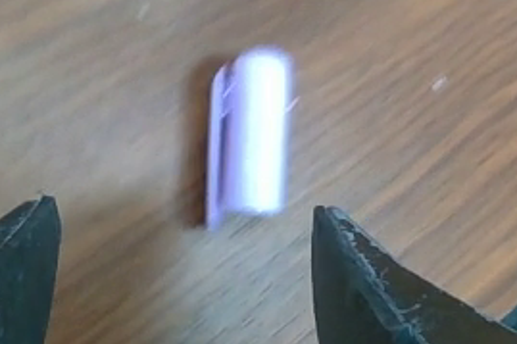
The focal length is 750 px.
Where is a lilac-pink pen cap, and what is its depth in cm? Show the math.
Position in the image: (252, 89)
Opposite edges: (244, 212), (253, 49)
Span in the image = √((253 − 244)² + (212 − 49)²) = 163 px
Physical span ≈ 4.0 cm
Depth = focal length × physical span / span in the image = 750 × 4.0 / 163 = 18.4 cm
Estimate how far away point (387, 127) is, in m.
0.217
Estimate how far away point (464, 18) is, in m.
0.231
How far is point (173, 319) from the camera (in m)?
0.189
